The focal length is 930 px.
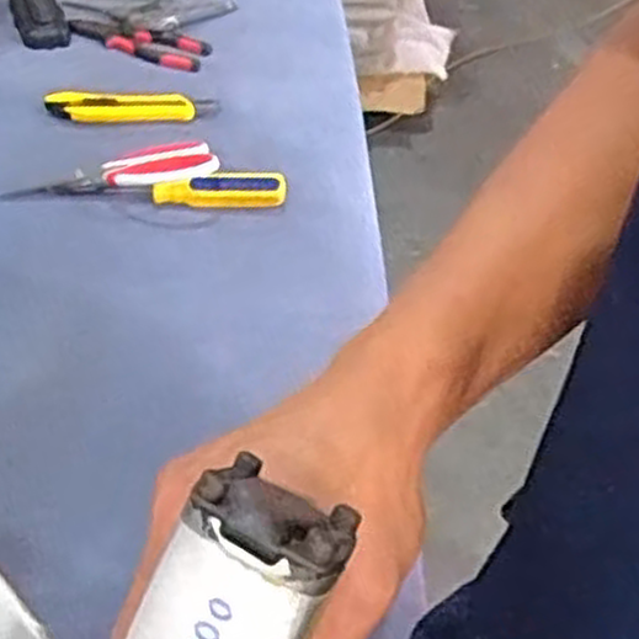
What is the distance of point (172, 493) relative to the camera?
0.296 metres

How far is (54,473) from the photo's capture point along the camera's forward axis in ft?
1.939

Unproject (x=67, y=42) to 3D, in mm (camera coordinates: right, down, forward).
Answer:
(-264, -291, 940)

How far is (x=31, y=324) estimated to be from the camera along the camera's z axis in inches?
26.33

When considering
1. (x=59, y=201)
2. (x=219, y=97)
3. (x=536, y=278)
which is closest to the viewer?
(x=536, y=278)

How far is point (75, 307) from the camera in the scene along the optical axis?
0.692 metres

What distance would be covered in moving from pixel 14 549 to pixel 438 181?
1792 mm

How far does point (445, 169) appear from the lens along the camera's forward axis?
2.246 m

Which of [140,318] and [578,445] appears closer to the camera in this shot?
[578,445]

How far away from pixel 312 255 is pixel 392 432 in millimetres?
478

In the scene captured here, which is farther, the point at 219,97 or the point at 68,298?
the point at 219,97

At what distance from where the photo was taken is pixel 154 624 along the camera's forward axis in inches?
9.55

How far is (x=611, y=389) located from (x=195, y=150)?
559 mm

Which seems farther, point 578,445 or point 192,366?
point 192,366

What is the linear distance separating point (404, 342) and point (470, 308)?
2.5cm

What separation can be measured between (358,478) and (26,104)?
0.695 metres

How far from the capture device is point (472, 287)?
1.113 ft

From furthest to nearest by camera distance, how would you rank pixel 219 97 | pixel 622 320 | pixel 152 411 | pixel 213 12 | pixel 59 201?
pixel 213 12, pixel 219 97, pixel 59 201, pixel 152 411, pixel 622 320

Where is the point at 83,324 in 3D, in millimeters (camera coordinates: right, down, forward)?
(-177, 4, 682)

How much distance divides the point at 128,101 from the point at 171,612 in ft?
2.290

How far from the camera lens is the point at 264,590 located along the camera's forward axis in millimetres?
236

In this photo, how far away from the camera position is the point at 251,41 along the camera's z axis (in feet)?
3.341

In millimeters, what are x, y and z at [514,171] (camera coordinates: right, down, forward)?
(74, -58, 378)
